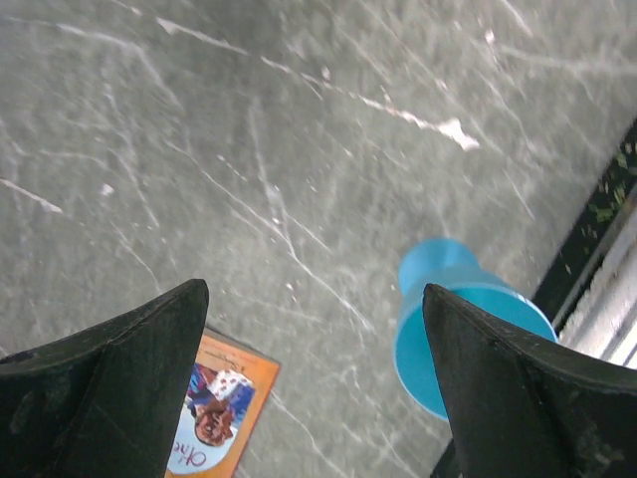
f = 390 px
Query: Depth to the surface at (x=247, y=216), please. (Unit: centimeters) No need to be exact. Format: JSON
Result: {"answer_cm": 39}
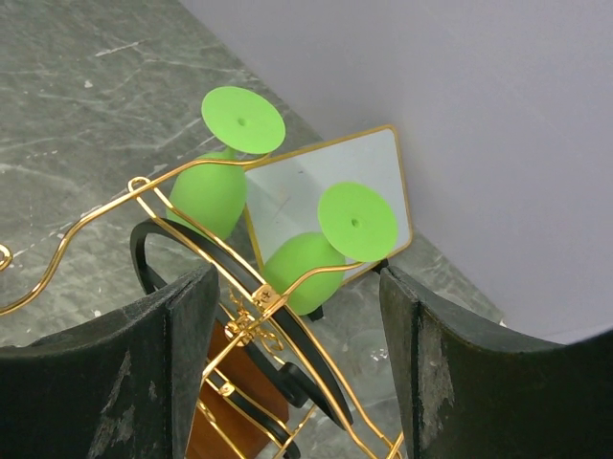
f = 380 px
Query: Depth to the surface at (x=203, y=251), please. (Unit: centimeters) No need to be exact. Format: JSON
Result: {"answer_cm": 24}
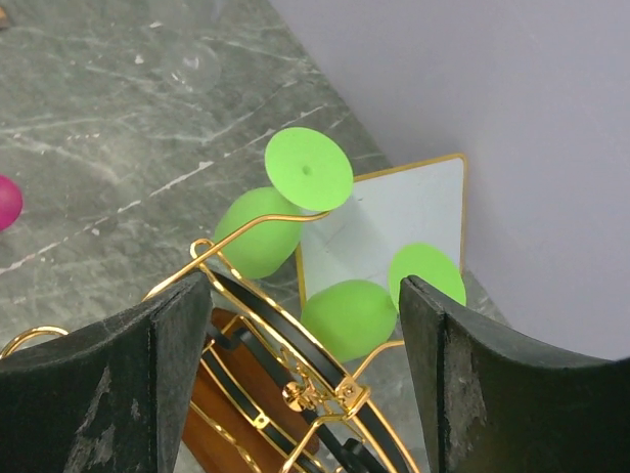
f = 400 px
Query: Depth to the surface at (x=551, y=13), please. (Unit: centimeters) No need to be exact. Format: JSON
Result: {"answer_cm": 42}
